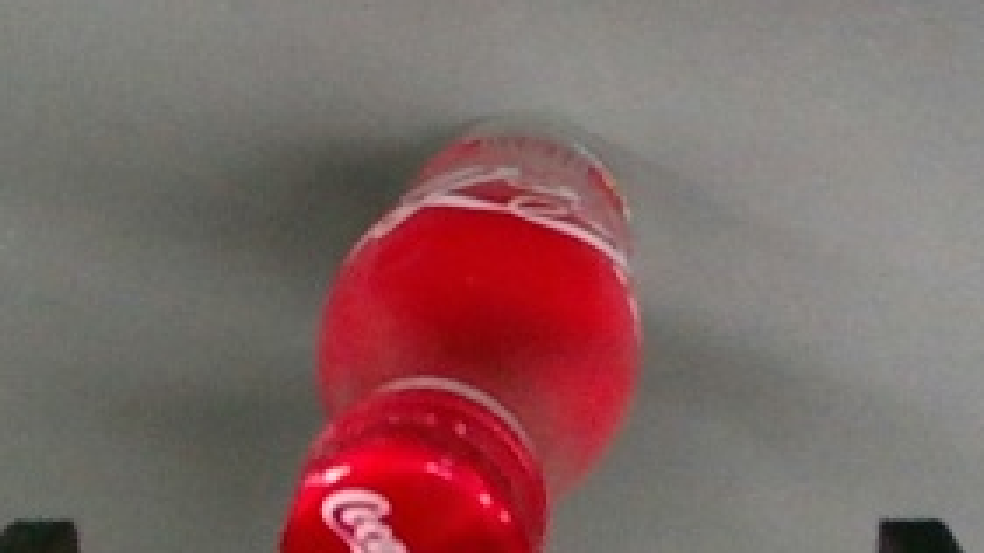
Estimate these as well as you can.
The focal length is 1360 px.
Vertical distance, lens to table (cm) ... 31.2
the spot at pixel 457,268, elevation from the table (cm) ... 12.9
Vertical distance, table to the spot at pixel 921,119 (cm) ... 0.0
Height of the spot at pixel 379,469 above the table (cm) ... 18.4
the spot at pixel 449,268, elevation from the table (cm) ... 12.9
